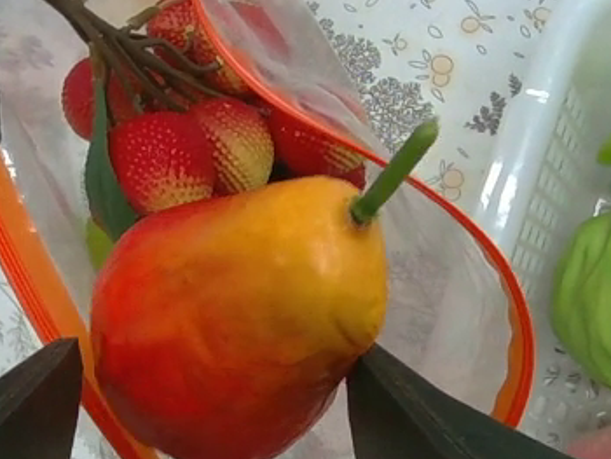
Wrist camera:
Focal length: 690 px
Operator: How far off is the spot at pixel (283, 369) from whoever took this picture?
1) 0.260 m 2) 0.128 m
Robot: 2
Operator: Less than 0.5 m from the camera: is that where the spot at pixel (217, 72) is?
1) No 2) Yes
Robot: 2
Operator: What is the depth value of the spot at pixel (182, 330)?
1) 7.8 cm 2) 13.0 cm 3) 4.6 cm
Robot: 2
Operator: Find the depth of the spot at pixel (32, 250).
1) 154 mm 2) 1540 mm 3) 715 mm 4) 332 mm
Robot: 1
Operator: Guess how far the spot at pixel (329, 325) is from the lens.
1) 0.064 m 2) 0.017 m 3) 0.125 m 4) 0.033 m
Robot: 3
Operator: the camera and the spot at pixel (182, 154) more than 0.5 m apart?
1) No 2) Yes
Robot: 1
